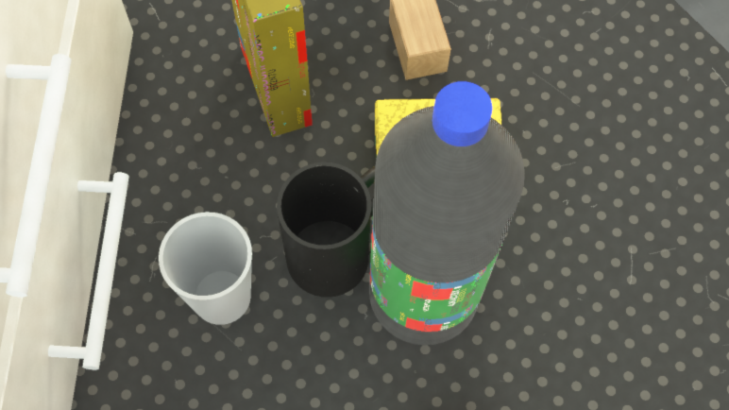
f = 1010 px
Which of the box at [274, 47] and the block at [419, 34] is the camera farther from? The block.
Please tell me the depth of the cup at [209, 265] as seen from the camera. Roughly is fine. 799 mm.
Tell me how far into the scene the bottle at [441, 213] sits, measured from the camera. Roughly is fine. 569 mm.
how far away is pixel [313, 3] from the camera in this shot
Roughly is fine. 916 mm.
For this image, is pixel [194, 400] less than 400 mm away from the camera? Answer yes or no. No.
Tell me how far into the scene pixel [539, 80] sits, measured from the camera. Roughly is fine. 888 mm.
I wonder if pixel [674, 153] is further away from the camera than pixel [76, 270]. Answer yes or no. Yes.
